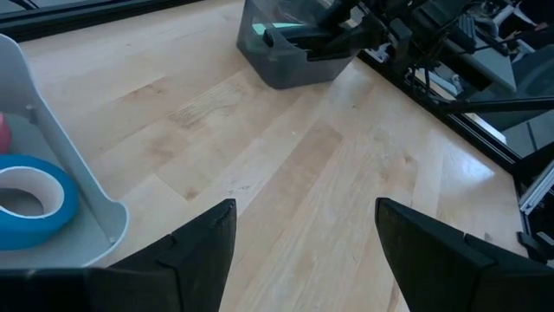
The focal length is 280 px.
Q1. Tell me if the fingertips are on the left or right side of the pink roll seen at [4, 146] as seen in the image.
A1. Right.

Q2. Would the blue roll seen at [29, 174] be described as being to the right of the gripper?
A2. No.

Q3. After a forward step of 6 inches, would the gripper's fingertips sit beyond the blue roll seen at [29, 174]?
A3. Yes.

